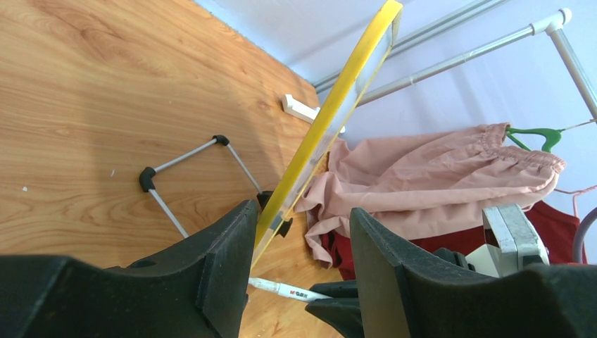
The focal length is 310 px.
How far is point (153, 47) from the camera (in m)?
0.36
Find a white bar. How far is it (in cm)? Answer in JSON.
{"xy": [152, 191], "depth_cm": 28.6}
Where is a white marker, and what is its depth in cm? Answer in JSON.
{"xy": [288, 291], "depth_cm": 25.3}
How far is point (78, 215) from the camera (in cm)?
22.5
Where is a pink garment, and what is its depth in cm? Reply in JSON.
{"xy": [424, 179], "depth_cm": 60.8}
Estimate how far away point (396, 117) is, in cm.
88.2
